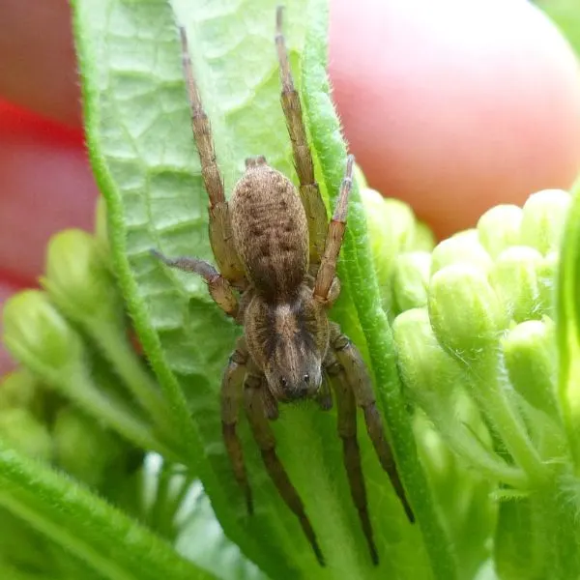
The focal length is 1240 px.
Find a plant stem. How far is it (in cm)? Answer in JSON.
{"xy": [506, 418], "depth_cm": 4.8}
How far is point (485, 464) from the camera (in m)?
0.049
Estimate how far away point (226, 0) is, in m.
0.059
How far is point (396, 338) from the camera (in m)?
0.051
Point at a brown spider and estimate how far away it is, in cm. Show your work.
Pixel: (281, 302)
Edge pixels: (181, 31), (320, 561)
Size in pixels = sqrt((320 - 181)^2 + (561 - 31)^2) = 548 px
Physical size ≈ 2.7 cm
Depth = focal length * physical size / size in pixels = 1240 * 2.7 / 548 = 6.1 cm
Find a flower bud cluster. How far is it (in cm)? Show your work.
Pixel: (481, 329)
Edge pixels: (458, 233), (516, 485)
Size in pixels = sqrt((516 - 458)^2 + (485 - 233)^2) = 259 px
Physical size ≈ 1.0 cm
Depth = focal length * physical size / size in pixels = 1240 * 1.0 / 259 = 4.8 cm
